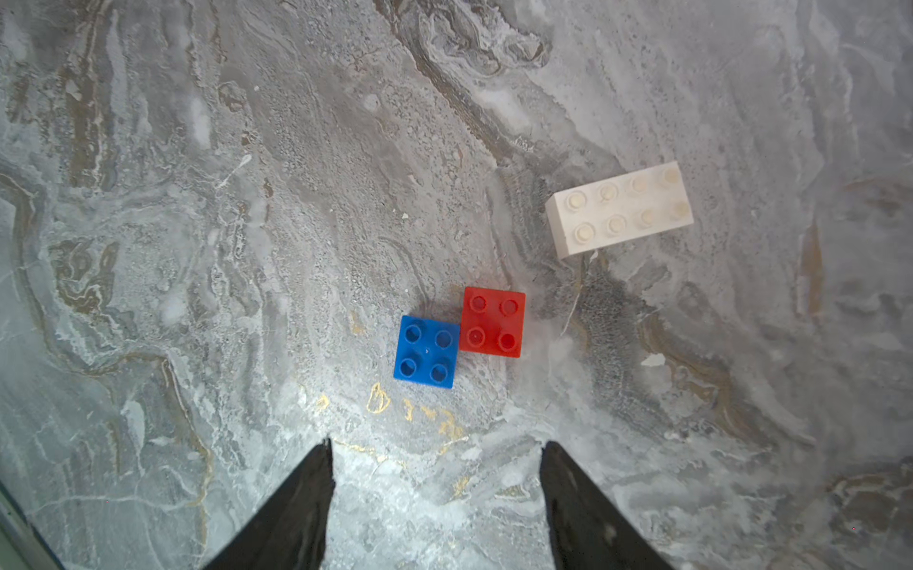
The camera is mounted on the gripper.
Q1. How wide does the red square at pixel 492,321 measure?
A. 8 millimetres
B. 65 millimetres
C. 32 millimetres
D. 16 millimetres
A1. C.

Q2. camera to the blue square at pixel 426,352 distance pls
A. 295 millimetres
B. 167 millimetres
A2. B.

